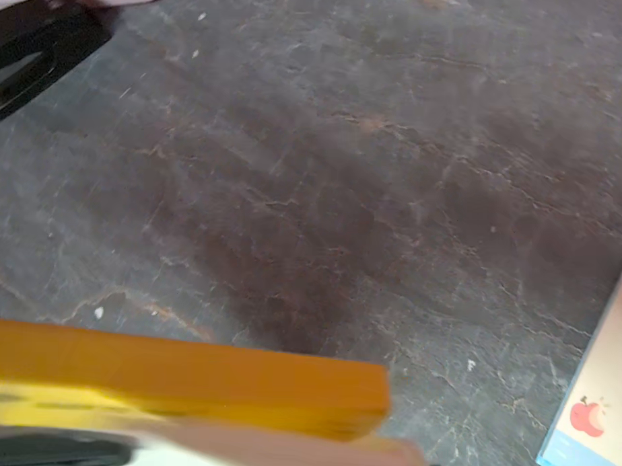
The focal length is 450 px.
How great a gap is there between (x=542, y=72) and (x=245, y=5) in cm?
22.4

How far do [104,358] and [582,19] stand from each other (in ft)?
1.091

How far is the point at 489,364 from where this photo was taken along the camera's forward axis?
25.4cm

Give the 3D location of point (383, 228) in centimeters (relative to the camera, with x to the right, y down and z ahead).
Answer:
(4.9, -0.3, 29.2)

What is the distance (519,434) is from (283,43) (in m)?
0.294

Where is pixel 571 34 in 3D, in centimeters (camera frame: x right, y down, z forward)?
(17.9, -12.9, 28.3)

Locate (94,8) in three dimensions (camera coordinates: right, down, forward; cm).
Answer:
(-15.6, -15.8, 39.3)

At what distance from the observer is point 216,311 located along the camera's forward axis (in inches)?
12.31

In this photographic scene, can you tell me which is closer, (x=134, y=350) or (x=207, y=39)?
(x=134, y=350)

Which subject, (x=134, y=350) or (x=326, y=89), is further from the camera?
(x=326, y=89)

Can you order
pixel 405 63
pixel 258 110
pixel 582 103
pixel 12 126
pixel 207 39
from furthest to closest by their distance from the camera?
pixel 12 126 → pixel 207 39 → pixel 258 110 → pixel 405 63 → pixel 582 103

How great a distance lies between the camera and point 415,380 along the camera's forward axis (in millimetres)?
265

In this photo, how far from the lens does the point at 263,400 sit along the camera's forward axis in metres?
0.112

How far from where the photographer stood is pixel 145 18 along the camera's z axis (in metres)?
0.385

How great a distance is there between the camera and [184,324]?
0.317m

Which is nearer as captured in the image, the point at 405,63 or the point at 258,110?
the point at 405,63

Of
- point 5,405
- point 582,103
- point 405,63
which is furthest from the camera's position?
point 405,63

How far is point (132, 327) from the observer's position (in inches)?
12.88

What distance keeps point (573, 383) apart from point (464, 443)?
0.234ft

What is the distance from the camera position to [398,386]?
0.267 m

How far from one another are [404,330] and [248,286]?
0.343 ft

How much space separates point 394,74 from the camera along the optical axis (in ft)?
1.032

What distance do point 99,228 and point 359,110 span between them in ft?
0.634
